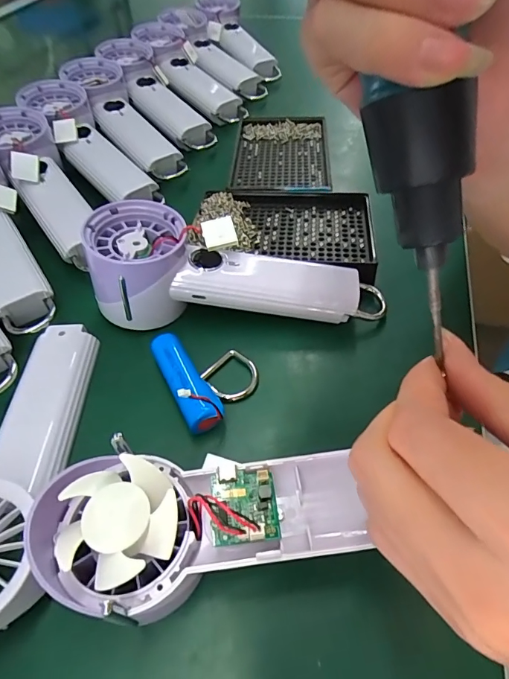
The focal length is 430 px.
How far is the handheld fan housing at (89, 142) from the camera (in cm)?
39.7
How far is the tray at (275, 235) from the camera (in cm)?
33.3
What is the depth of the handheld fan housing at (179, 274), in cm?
27.7
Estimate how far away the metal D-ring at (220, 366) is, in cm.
26.1
